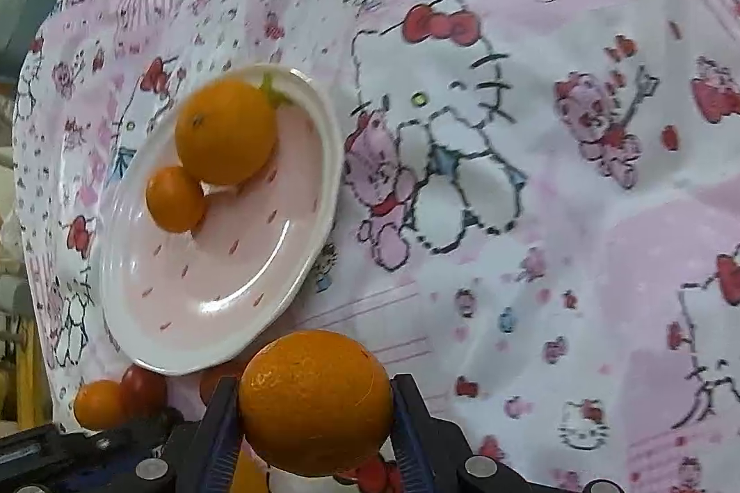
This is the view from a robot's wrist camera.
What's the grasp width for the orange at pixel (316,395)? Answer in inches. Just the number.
1.5
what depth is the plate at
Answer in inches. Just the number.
10.4
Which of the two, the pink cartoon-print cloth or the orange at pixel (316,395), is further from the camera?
pink cartoon-print cloth
